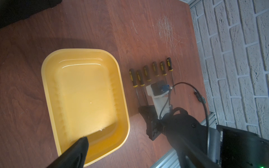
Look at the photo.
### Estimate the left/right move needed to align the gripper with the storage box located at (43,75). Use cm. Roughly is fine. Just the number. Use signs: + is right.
-17

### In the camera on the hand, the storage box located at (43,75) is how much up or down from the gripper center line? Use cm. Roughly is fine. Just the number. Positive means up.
2

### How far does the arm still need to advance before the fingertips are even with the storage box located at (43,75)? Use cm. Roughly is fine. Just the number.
11

